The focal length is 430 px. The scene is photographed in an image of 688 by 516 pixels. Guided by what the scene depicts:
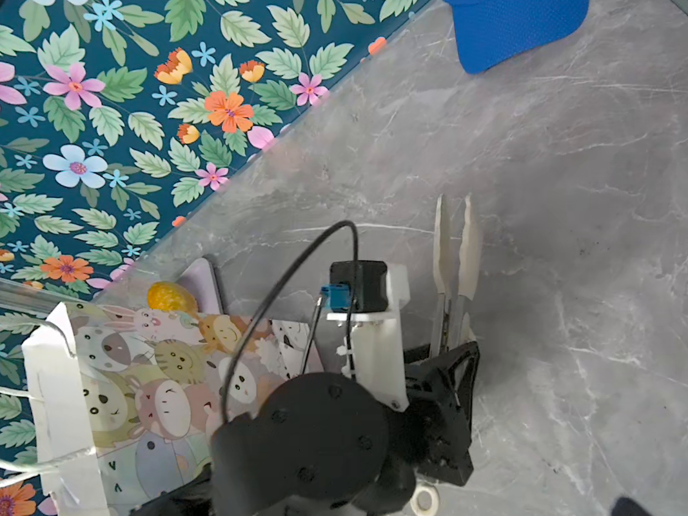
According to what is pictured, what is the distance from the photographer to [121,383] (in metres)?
0.350

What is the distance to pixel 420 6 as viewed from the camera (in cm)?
68.3

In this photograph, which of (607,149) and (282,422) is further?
(607,149)

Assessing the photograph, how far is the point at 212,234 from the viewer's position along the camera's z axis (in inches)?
31.82

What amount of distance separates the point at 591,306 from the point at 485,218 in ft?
0.476

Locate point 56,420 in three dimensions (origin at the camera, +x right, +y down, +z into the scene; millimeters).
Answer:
(-233, 125, 379)

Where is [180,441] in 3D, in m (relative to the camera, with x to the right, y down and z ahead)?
(-0.121, 0.131, 0.340)

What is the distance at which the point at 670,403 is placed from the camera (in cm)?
32.0

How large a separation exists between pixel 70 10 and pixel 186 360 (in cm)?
48.4

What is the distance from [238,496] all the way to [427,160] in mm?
463

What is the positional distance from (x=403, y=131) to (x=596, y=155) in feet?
0.838

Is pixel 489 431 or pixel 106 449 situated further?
pixel 489 431

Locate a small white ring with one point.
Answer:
(426, 499)

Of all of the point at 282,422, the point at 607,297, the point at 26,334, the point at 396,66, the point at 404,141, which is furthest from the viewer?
the point at 26,334

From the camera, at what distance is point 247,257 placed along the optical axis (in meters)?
0.722

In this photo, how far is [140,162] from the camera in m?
0.805

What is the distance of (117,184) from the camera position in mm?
830

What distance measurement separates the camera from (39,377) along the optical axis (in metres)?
0.406
